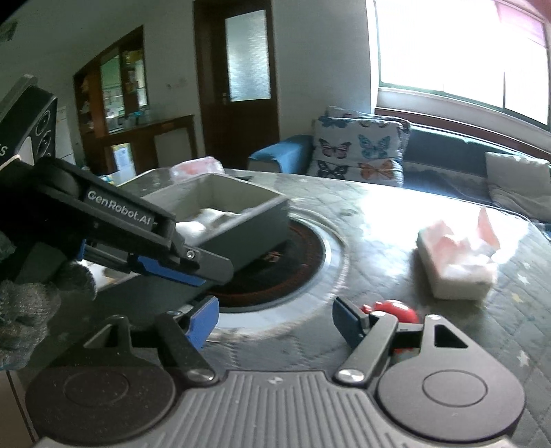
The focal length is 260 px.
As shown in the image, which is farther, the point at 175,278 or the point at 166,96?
the point at 166,96

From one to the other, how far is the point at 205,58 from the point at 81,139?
3.15m

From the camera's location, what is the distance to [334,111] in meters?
1.61

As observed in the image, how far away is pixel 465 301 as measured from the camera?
24.6 cm

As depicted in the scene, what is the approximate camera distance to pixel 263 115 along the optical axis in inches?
86.58

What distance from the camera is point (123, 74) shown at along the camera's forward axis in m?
2.50

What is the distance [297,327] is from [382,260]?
15.9cm

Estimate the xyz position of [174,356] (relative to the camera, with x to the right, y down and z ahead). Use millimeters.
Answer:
(-29, 33, 64)

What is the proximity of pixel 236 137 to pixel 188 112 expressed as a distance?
0.59 metres

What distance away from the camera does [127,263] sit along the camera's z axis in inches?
6.82

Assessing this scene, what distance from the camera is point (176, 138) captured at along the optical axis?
249.2 centimetres

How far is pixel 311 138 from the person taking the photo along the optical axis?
173.5 centimetres

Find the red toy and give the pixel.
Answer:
[396, 310]

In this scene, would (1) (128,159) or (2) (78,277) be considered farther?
(1) (128,159)

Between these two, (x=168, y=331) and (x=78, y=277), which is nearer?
(x=168, y=331)

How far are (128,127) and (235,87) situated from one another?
3.983ft

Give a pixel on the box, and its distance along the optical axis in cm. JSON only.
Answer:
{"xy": [241, 221], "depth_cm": 29.6}

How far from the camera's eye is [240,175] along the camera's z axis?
0.66 meters

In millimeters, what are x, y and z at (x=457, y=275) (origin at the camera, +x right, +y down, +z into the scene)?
(200, 38, 230)
